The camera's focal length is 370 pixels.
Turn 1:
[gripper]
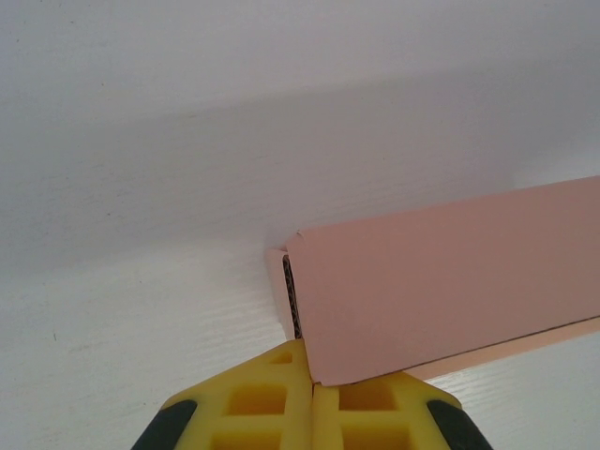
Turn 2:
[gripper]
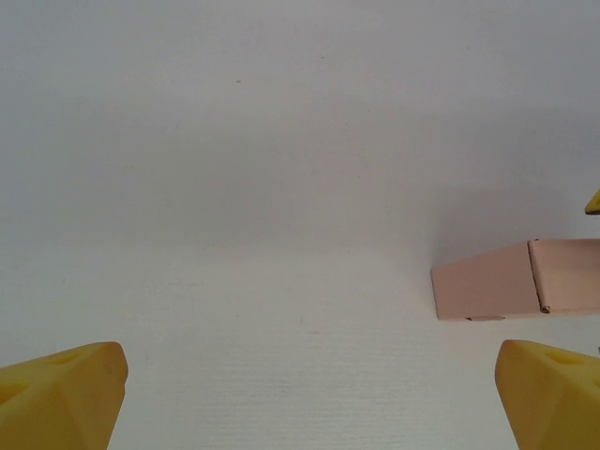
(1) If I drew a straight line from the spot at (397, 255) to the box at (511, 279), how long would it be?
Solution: roughly 9.9 cm
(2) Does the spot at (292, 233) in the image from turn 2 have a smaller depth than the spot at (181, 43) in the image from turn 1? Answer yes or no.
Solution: no
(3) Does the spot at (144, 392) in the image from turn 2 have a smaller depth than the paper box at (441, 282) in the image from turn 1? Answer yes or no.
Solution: no
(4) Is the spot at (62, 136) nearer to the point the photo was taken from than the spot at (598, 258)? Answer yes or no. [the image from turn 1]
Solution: no
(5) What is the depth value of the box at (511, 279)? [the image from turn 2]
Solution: roughly 20.8 cm
